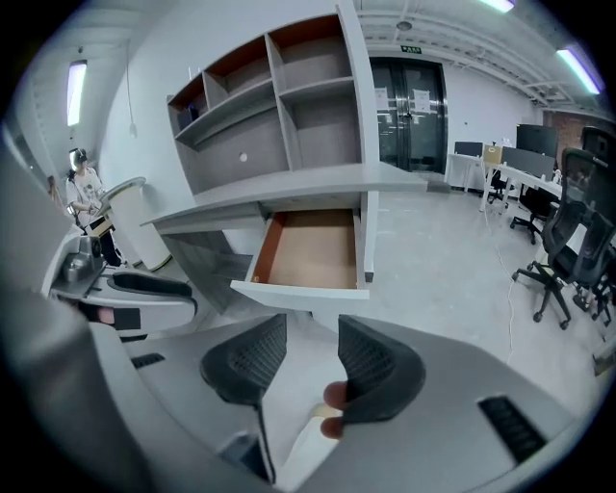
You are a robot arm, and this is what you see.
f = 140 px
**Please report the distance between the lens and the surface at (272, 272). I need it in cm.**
Approximately 29.1 cm.

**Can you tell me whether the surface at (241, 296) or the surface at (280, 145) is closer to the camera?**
It's the surface at (280, 145).

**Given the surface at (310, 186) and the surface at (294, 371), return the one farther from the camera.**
The surface at (294, 371), I'd say.

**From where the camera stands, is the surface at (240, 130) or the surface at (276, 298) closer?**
The closer one is the surface at (276, 298).

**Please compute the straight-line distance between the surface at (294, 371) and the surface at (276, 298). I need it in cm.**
It comes to 59.3 cm.

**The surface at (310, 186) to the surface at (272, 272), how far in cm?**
Somewhere around 18.4 cm.

